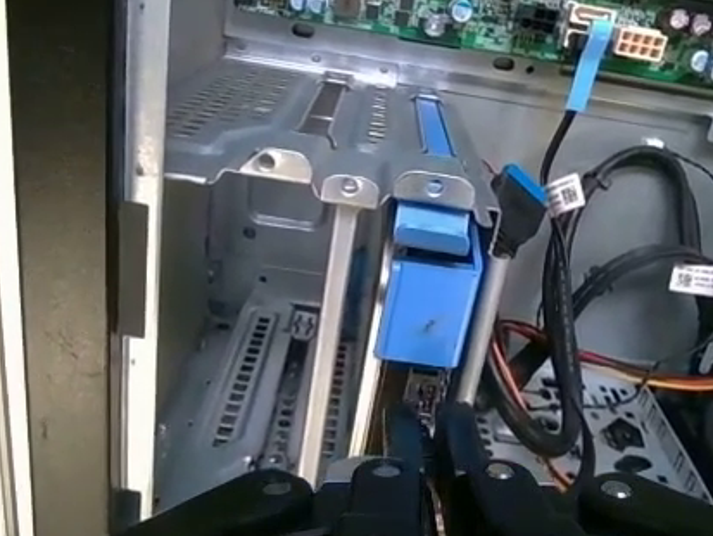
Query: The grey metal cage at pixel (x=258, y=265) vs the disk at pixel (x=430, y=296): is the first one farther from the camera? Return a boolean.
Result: True
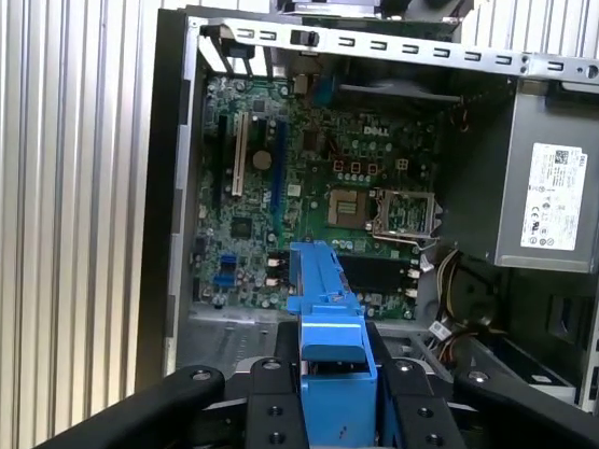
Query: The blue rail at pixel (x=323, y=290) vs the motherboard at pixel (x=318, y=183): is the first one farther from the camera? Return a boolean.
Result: False
